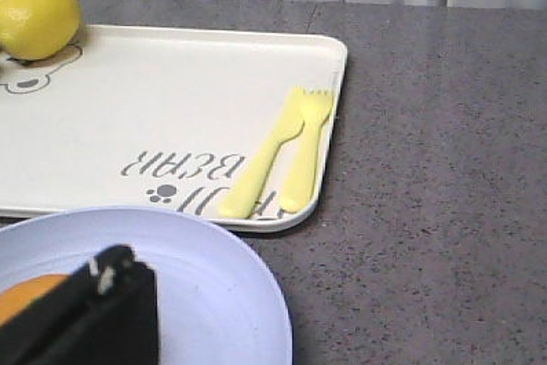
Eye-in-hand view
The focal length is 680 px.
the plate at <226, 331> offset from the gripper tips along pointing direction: 7.9 inches
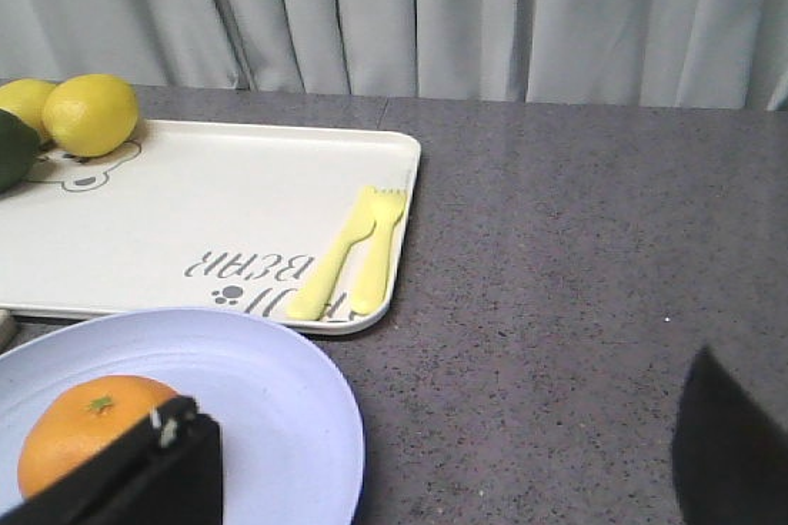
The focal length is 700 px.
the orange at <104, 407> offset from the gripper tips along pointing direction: 6.6 inches
